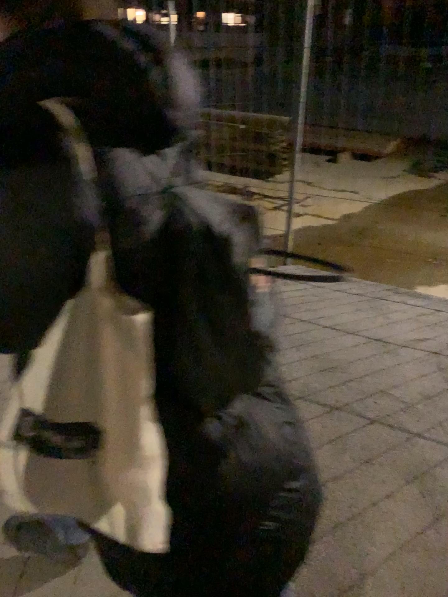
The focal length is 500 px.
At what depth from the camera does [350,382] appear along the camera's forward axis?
2.26m

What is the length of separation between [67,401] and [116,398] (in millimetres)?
73

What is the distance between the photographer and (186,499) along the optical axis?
881mm

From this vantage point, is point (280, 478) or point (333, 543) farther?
point (333, 543)

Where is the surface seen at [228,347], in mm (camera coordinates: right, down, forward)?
(10, 96, 857)

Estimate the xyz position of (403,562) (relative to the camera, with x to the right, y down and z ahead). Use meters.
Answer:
(0.53, 0.79, 1.46)

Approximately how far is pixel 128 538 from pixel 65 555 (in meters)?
0.83

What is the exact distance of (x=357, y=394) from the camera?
218cm

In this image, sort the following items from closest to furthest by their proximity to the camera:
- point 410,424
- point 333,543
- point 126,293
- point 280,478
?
point 126,293 → point 280,478 → point 333,543 → point 410,424

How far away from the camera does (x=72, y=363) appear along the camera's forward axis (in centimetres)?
72

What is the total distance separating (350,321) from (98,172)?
7.43 feet

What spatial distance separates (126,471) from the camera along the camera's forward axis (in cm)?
73

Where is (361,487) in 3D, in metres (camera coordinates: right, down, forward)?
(0.48, 0.67, 1.71)

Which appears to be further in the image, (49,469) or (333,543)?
(333,543)

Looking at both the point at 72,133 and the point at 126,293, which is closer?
the point at 72,133

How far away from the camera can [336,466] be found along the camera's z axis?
1798 mm

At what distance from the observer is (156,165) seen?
76cm

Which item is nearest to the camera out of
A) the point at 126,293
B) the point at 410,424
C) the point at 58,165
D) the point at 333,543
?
the point at 58,165

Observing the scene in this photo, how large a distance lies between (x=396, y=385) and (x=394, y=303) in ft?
2.70

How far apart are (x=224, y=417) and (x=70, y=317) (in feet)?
1.17

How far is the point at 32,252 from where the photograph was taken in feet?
2.17

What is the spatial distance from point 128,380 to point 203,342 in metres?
0.16

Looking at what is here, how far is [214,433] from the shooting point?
35.6 inches
